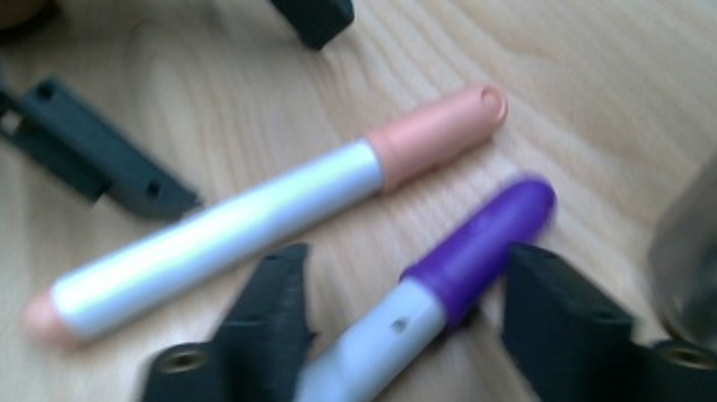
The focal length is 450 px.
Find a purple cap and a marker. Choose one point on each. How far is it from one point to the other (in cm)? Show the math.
Purple cap: pixel (459, 267), depth ≈ 10.1 cm
Marker: pixel (123, 284), depth ≈ 9.7 cm
Gap in the image plane ≈ 7.4 cm
Depth gap = 10.1 - 9.7 = 0.4 cm
Distance = sqrt(gap in the image plane^2 + depth gap^2) = sqrt(7.4^2 + 0.4^2) = 7.4 cm
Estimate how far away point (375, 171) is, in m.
0.116
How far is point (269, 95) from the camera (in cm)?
14.8
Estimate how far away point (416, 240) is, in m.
0.122
